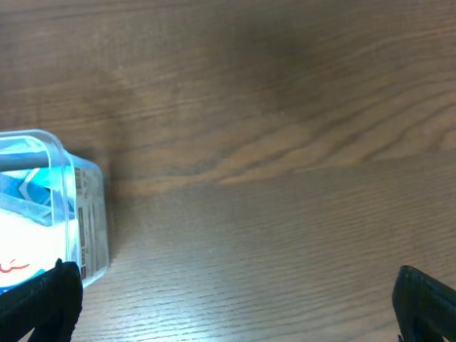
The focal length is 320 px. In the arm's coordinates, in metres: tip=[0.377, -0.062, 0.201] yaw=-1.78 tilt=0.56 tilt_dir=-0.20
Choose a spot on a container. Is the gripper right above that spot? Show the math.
Container: at (18, 164)
Where the gripper would land: (238, 239)
Offset right in the picture: about -0.192 m
Offset up in the picture: about 0.063 m
Picture right, in the arm's axes = (cos(yaw), sin(yaw)) = (cos(-1.78), sin(-1.78)) = (-0.208, -0.978)
Picture up, in the arm's axes = (-sin(yaw), cos(yaw)) = (0.978, -0.208)
Move = offset right * picture right + offset up * picture up = -0.192 * (-0.208, -0.978) + 0.063 * (0.978, -0.208) = (0.102, 0.175) m
Goal = tip + move = (0.377, -0.062) + (0.102, 0.175) = (0.479, 0.113) m
Length of the move = sqrt(0.102^2 + 0.175^2) = 0.203 m
Lined up (within 0.02 m)? 0.203 >= 0.02, so no
